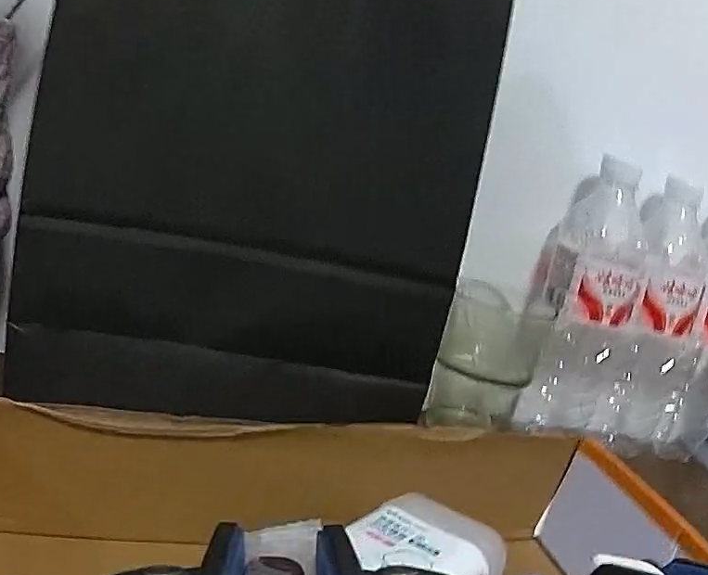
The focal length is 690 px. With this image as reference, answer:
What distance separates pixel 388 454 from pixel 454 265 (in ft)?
0.40

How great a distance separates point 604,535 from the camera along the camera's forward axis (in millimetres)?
329

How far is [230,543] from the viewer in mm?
117

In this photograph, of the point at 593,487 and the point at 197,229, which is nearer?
the point at 593,487

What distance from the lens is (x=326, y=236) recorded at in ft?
1.26

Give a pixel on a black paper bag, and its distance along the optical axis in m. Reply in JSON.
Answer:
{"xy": [259, 166], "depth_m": 0.374}

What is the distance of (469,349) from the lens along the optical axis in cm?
49.5

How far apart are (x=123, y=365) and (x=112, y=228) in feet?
0.26

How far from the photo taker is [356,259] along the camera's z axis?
15.35 inches

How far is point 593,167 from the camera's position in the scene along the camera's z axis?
51.7cm

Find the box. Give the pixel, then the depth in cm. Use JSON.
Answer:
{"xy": [269, 480], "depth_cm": 30.9}

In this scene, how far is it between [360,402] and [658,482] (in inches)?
10.56

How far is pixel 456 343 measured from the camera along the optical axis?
1.619 ft

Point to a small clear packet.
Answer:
(276, 573)

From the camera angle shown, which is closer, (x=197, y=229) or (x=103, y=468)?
(x=103, y=468)

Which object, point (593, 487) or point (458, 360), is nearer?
point (593, 487)

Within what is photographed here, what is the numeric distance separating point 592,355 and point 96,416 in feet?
1.20

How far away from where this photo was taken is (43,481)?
10.95 inches

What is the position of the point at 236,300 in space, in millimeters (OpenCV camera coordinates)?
(-66, 7, 388)

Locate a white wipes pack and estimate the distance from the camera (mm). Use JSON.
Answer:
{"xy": [427, 538], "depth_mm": 280}

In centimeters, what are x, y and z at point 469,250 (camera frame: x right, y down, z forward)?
(8.8, -2.9, 52.5)
